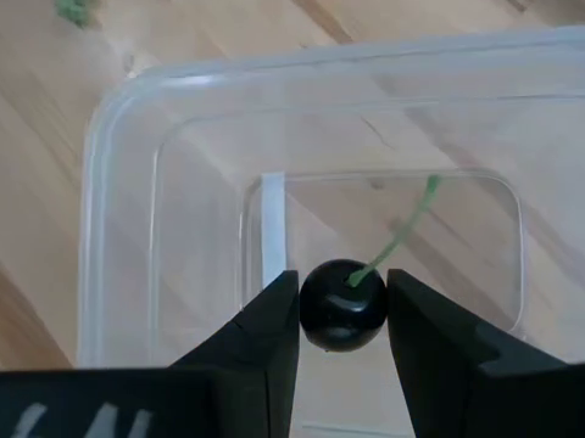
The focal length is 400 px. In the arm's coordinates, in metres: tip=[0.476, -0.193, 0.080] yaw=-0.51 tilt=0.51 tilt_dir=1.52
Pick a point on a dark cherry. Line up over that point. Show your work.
Dark cherry: pixel (344, 309)
Where the gripper would land: (348, 287)
Gap right in the image ≈ 0.000 m
Gap up in the image ≈ -0.004 m
Image right, in the arm's axes = (cos(yaw), sin(yaw)) = (cos(-0.51), sin(-0.51)) = (0.873, -0.488)
Image up, in the arm's axes = (-sin(yaw), cos(yaw)) = (0.488, 0.873)
Move = gap right × image right + gap up × image up = 0.000 × (0.873, -0.488) + (-0.004) × (0.488, 0.873) = (-0.002, -0.003) m
New position = tip + move = (0.476, -0.193) + (-0.002, -0.003) = (0.474, -0.196) m
Distance to move = √((-0.002)² + (-0.003)²) = 0.004 m
Lined up before the move (within 0.02 m)? 0.004 < 0.02, so yes
